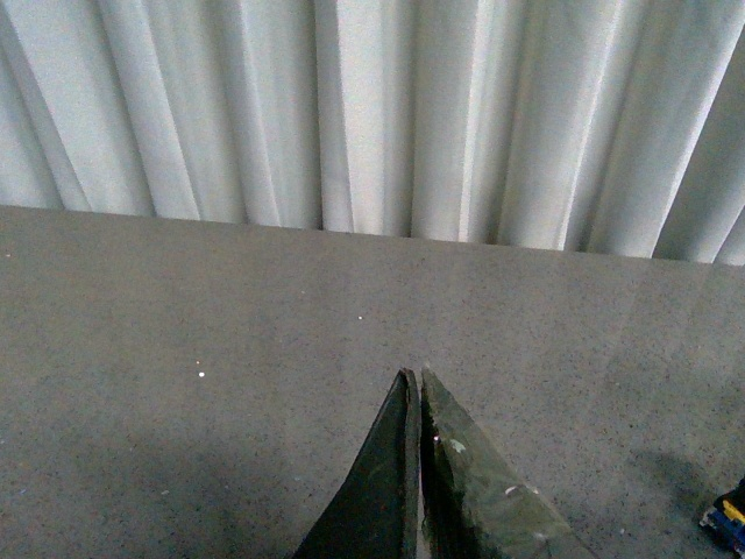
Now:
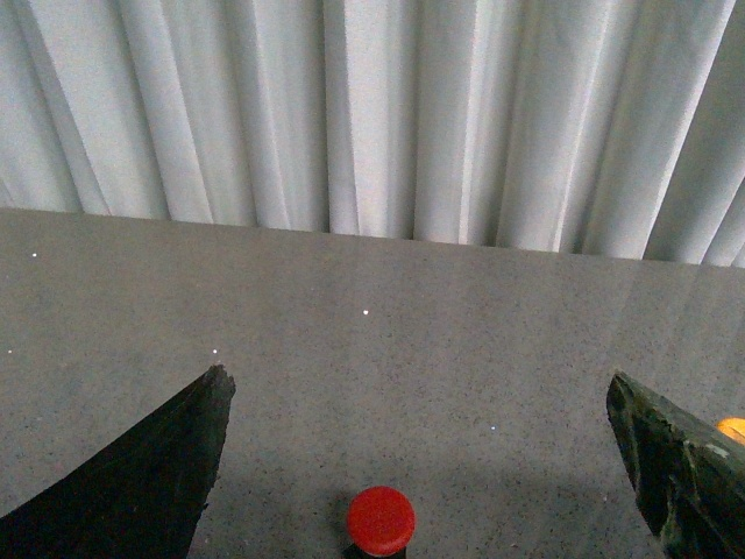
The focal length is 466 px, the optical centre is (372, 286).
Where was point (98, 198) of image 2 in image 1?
[78, 194]
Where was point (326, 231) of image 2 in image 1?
[319, 228]
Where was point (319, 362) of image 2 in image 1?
[310, 374]
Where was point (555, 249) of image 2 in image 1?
[560, 248]
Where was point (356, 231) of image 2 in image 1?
[350, 228]
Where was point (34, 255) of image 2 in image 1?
[8, 255]
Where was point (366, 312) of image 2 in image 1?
[360, 318]
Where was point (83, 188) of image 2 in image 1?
[62, 184]
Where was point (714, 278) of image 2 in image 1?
[728, 278]
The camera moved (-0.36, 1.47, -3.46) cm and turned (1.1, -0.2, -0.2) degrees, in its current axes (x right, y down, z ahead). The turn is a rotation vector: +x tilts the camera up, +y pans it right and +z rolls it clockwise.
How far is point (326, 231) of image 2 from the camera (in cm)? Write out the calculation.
In image 1: (319, 228)
Lens distortion: small
Without the rotation = (319, 228) rotated by (-1.1, 0.2, 0.2) degrees = (321, 237)
Shift in y = 237 - 231 = 6 px, too small to triangulate
Estimated depth ≈ 76.4 cm
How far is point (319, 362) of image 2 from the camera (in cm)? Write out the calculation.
In image 1: (310, 374)
Lens distortion: small
Without the rotation = (310, 374) rotated by (-1.1, 0.2, 0.2) degrees = (311, 383)
Shift in y = 383 - 362 = 21 px
Pixels from centre = 383 - 286 = 97 px
Depth = (focal length * move down - pixels from centre * move ahead) / shift = (466 * 1.47 - 97 * (-3.46)) / 21 = (685.02 - (-335.62)) / 21 = 1020.64 / 21 = 48.6 cm
